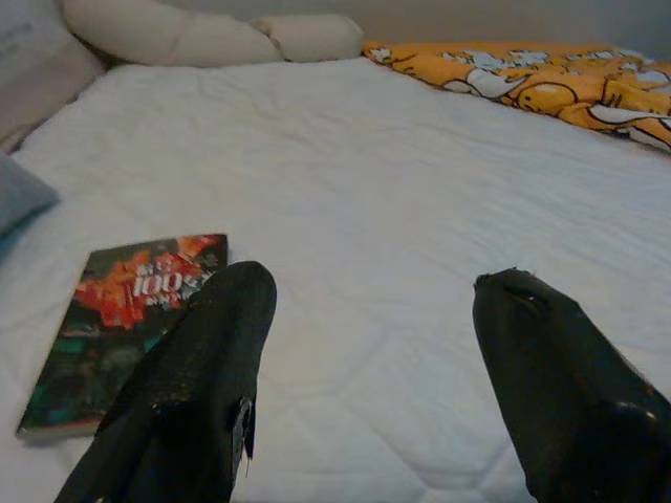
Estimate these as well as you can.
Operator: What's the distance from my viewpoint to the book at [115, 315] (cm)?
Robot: 36.9 centimeters.
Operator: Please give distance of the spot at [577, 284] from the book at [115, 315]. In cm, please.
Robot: 44.5 centimeters.
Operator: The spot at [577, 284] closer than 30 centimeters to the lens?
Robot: No.
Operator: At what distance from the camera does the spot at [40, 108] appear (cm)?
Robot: 81.3 centimeters.
